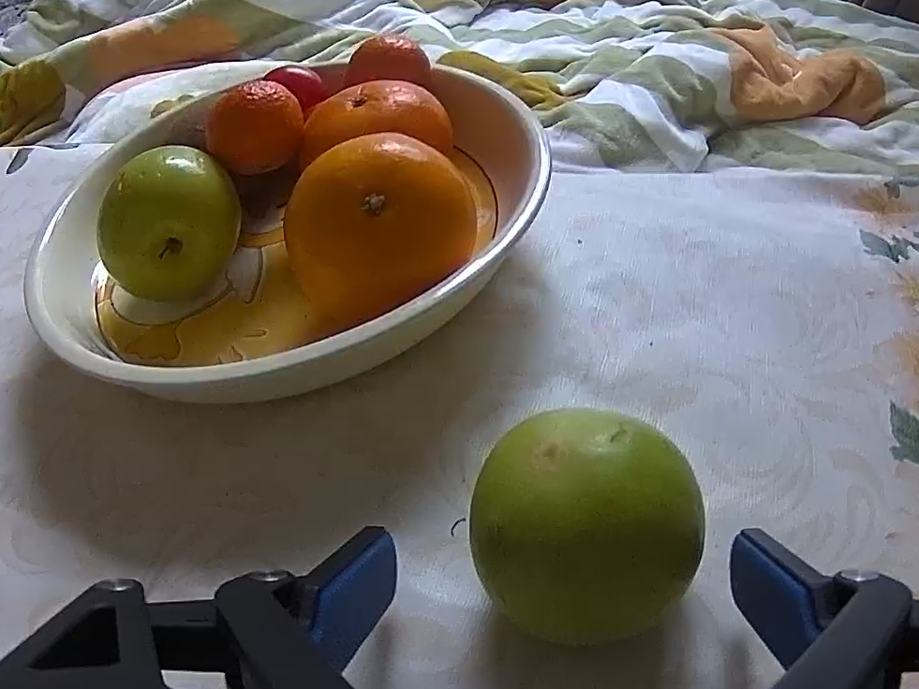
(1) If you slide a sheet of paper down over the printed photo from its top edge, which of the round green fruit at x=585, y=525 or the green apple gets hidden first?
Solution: the green apple
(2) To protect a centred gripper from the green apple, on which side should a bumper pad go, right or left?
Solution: left
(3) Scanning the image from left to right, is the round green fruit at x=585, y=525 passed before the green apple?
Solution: no
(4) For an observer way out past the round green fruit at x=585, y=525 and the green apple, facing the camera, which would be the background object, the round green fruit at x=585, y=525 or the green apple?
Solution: the round green fruit
